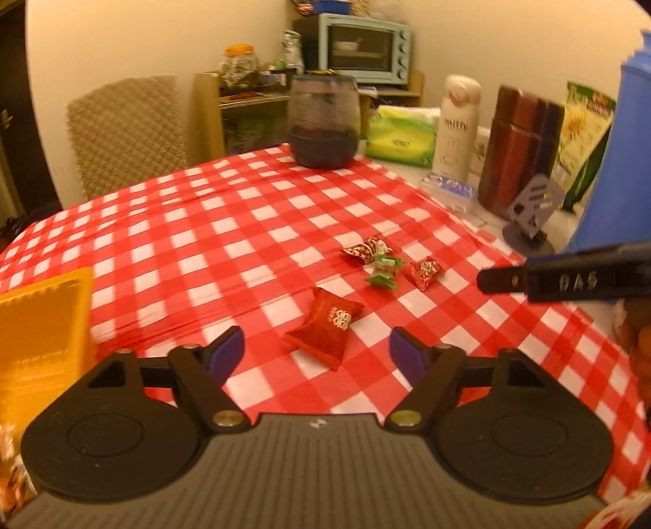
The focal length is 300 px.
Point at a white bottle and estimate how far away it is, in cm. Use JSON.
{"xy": [459, 105], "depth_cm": 38.4}
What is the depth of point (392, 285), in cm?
27.2
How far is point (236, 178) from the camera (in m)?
0.471
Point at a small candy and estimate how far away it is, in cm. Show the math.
Pixel: (322, 337)
Endpoints: (309, 354), (343, 298)
Apparent span = sqrt((343 - 309)^2 + (354 - 298)^2) = 66 px
Actual span ≈ 5.2 cm
Distance = focal length * actual span / apparent span = 300 * 5.2 / 66 = 23.6 cm
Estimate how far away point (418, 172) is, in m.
0.518
